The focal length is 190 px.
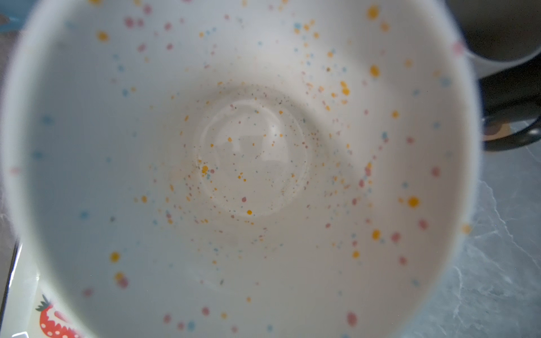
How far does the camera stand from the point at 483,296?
9.54 inches

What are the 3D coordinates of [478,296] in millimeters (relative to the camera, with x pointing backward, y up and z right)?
(-242, -159, 274)

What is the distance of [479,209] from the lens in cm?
24.3

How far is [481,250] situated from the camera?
9.56 inches

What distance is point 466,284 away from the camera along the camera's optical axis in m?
0.242

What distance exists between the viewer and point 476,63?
12.7cm

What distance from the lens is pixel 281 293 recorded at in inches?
2.45

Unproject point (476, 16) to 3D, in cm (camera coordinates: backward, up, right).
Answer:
(-15.7, 11.4, 17.6)

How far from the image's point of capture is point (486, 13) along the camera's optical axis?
0.499 ft

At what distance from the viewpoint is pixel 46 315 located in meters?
0.235

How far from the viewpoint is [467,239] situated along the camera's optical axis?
242 mm

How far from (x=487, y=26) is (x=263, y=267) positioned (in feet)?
0.804

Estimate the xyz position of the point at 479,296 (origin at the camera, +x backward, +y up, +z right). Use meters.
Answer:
(-0.242, -0.159, 0.276)

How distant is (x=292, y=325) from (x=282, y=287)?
1.0 centimetres

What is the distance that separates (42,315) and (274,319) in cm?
35.3
